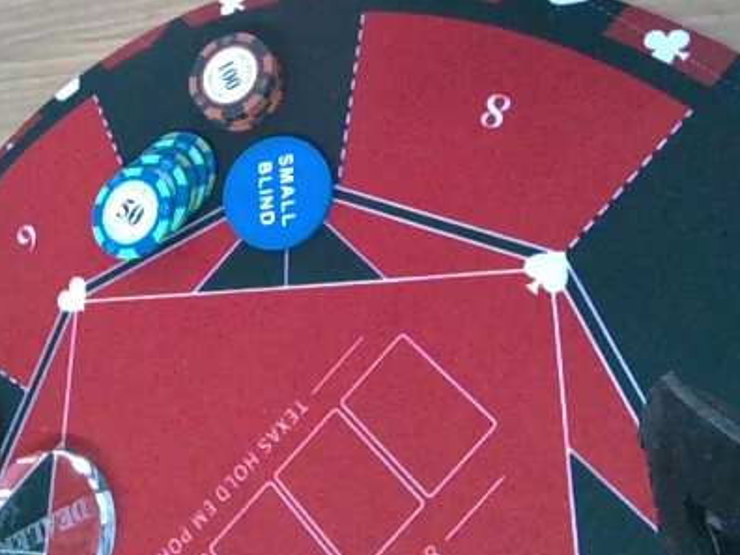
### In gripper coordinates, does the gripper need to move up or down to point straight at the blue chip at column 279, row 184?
It's down in the gripper's frame.

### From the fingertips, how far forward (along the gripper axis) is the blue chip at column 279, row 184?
20.0 cm more.

